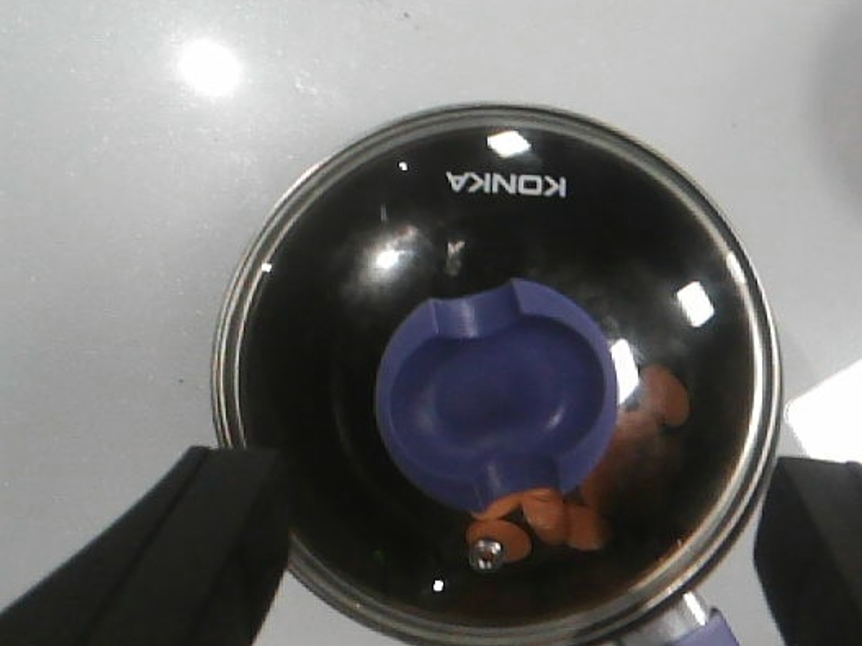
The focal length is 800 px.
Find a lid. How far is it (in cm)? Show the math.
Pixel: (475, 213)
Edges: (367, 137), (633, 621)
Span in pixels = sqrt((633 - 367)^2 + (621 - 137)^2) = 552 px
Real span: about 17.6 cm
Distance = focal length * real span / span in pixels = 800 * 17.6 / 552 = 25.5 cm
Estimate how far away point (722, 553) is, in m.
0.253
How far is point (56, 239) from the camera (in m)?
0.345
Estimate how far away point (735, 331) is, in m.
0.251
